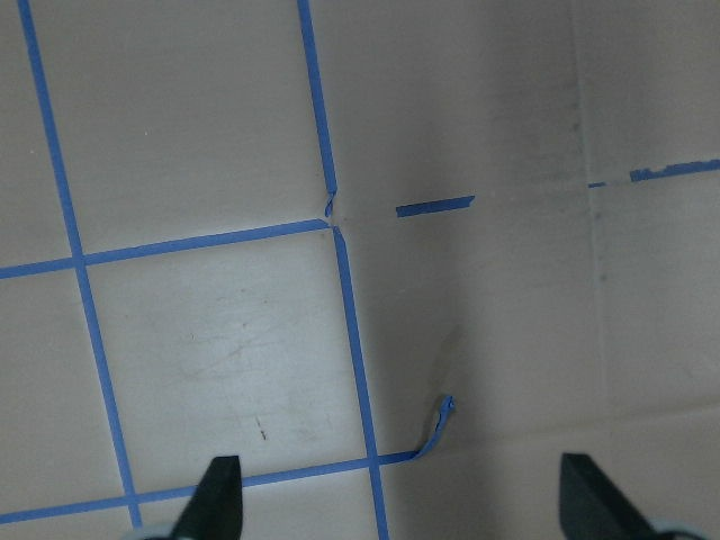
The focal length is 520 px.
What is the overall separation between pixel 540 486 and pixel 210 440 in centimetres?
33.5

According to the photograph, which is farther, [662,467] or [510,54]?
[662,467]

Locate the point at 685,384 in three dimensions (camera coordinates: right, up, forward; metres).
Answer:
(0.323, -0.116, 0.522)

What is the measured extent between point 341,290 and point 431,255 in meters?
0.092

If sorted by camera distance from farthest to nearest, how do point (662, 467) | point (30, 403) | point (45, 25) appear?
point (662, 467) > point (30, 403) > point (45, 25)

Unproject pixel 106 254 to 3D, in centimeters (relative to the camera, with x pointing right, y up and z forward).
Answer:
(-24.1, 1.4, 48.4)

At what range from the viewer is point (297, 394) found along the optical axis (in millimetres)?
509

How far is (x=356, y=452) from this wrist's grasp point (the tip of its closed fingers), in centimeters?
38.0

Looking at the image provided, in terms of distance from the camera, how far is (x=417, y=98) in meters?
0.476

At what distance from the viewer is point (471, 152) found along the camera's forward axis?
484mm

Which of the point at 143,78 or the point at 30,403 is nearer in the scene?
the point at 143,78

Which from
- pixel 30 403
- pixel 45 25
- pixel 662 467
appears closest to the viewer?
pixel 45 25

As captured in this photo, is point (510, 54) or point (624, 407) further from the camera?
point (624, 407)

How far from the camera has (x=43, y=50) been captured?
0.459m

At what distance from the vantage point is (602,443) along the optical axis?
1.728 feet

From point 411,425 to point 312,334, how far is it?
0.442ft

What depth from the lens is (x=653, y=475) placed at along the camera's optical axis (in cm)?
53.3

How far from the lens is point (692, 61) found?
0.480m

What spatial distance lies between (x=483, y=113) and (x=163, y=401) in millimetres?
409

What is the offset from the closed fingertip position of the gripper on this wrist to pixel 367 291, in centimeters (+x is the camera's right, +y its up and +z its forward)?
(-0.9, 3.7, 33.7)

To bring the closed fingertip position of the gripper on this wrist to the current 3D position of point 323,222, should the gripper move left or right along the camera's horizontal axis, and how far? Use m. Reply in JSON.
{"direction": "left", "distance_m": 0.051}

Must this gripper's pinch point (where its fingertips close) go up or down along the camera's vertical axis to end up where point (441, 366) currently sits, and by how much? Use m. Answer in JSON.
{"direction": "down", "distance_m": 0.036}

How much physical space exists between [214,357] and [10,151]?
0.262m

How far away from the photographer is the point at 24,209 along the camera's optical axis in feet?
1.562

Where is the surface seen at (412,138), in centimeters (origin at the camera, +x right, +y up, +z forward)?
(4.4, 12.1, 48.1)

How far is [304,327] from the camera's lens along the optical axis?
500 mm

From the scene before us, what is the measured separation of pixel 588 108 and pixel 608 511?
0.446 m
